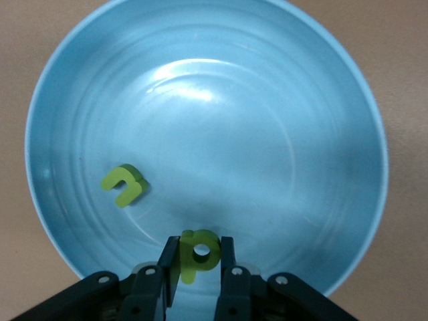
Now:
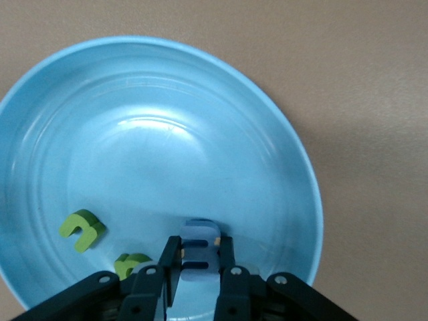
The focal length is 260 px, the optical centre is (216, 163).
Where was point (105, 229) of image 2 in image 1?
[148, 186]
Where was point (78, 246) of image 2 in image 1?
[120, 200]
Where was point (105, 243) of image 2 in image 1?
[146, 200]
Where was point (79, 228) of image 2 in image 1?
[124, 182]
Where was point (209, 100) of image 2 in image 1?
[280, 63]
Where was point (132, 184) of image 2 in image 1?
[182, 144]
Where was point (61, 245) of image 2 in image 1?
[99, 198]
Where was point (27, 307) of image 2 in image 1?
[65, 256]
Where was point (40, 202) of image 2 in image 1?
[82, 152]
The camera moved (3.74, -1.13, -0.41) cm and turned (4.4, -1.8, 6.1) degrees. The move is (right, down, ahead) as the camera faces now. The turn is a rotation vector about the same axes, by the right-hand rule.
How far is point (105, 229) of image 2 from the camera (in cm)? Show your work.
Match in image 1: (148, 186)
Lens distortion: small
With the camera's turn undone = (148, 186) rotated by (-4.4, 1.8, -6.1) degrees = (160, 213)
Parallax in x = 160 - 105 = 55 px
Pixels from centre = 160 - 216 = -56 px
Depth = (focal length * move right - pixels from centre * move ahead) / parallax = (260 * 3.74 - (-56) * (-0.41)) / 55 = (972.4 - 22.96) / 55 = 949.44 / 55 = 17.3 cm
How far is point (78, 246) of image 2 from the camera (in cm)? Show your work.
Match in image 1: (120, 200)
Lens distortion: small
With the camera's turn undone = (120, 200) rotated by (-4.4, 1.8, -6.1) degrees = (133, 230)
Parallax in x = 133 - 78 = 55 px
Pixels from centre = 133 - 216 = -83 px
Depth = (focal length * move right - pixels from centre * move ahead) / parallax = (260 * 3.74 - (-83) * (-0.41)) / 55 = (972.4 - 34.03) / 55 = 938.37 / 55 = 17.1 cm
